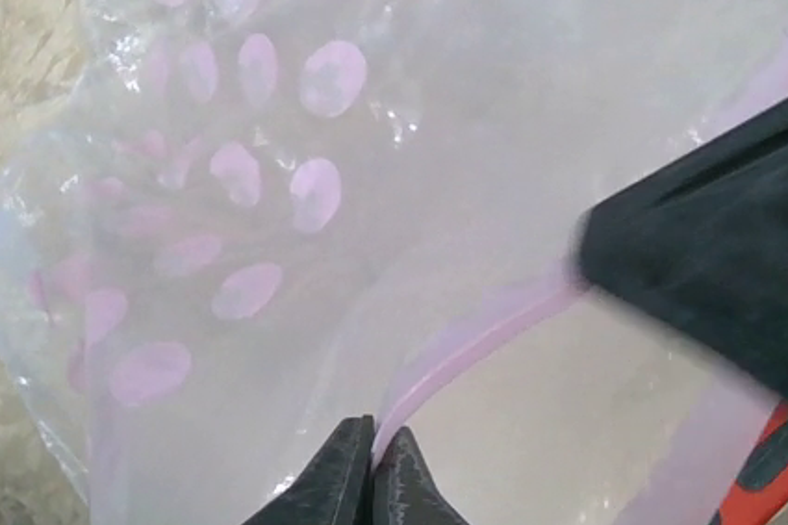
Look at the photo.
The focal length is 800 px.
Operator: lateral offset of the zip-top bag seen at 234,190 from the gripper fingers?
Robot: Approximately 3.1 inches left.
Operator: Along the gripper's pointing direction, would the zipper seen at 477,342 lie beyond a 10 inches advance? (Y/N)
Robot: N
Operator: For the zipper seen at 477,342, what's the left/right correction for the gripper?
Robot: Probably 1.3 inches right.
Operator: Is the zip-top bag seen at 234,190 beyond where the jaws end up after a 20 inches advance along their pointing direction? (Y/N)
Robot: N
